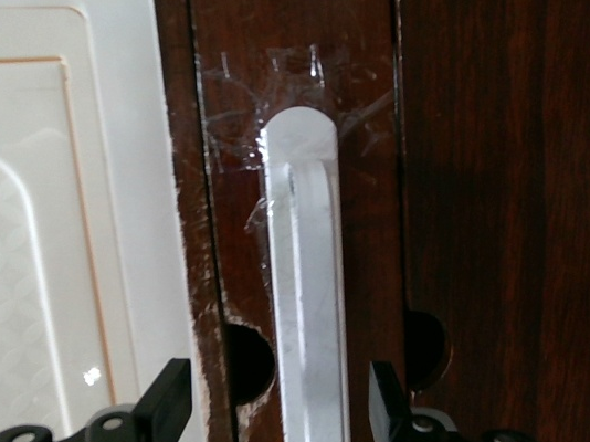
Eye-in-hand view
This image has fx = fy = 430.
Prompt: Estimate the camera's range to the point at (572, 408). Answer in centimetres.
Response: 20.7 centimetres.

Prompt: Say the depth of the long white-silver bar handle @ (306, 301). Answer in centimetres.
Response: 16.7 centimetres.

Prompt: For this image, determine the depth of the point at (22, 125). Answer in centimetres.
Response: 17.5 centimetres.

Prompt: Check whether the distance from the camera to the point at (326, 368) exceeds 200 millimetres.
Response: No.

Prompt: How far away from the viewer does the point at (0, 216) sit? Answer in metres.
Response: 0.181 metres.

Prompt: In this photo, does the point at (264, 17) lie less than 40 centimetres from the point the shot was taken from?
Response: Yes.

